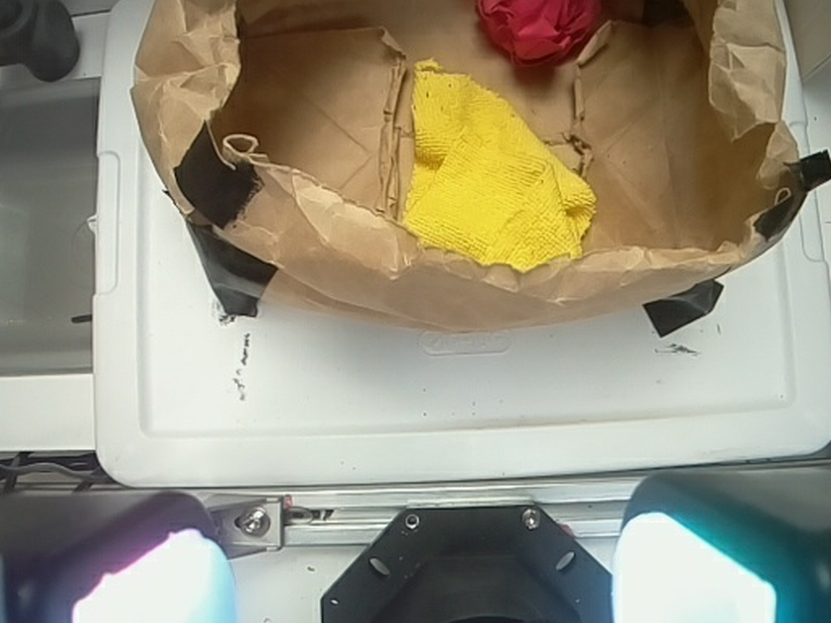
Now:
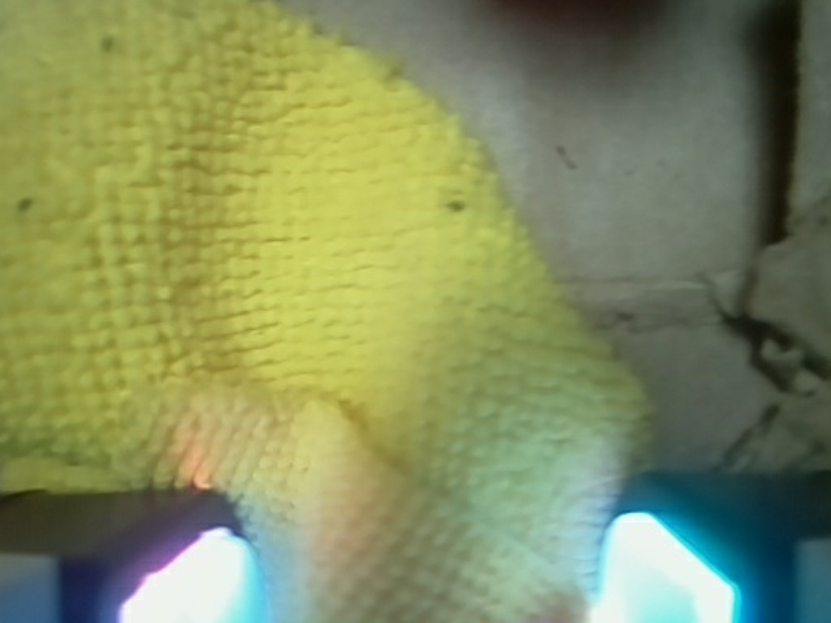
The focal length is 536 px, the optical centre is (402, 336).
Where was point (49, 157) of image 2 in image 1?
[443, 103]
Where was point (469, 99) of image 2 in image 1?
[514, 100]
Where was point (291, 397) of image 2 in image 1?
[485, 149]
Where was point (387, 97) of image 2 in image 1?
[499, 98]
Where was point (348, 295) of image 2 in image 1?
[494, 132]
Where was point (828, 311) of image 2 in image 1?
[586, 137]
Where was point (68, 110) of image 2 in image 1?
[445, 96]
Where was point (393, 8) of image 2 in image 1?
[498, 82]
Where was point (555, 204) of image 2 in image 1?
[531, 119]
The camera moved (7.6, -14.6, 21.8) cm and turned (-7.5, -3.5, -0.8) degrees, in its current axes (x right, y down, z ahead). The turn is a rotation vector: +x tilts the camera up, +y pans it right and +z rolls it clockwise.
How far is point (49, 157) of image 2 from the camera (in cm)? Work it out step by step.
Same point in image 1: (443, 103)
Lens distortion: too large to triangulate
Estimated depth ≈ 5.1 cm
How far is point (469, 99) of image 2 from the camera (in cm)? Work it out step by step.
Same point in image 1: (514, 100)
Lens distortion: small
Without the rotation = (514, 100) rotated by (7.5, 3.5, 0.8) degrees = (562, 8)
Parallax in x = 562 - 469 = 93 px
Pixels from centre = 562 - 402 = 160 px
Depth = (focal length · move right - pixels from centre · move ahead) / parallax = (536 · 7.6 - 160 · 21.8) / 93 = (4073.6 - 3488) / 93 = 585.6 / 93 = 6.3 cm
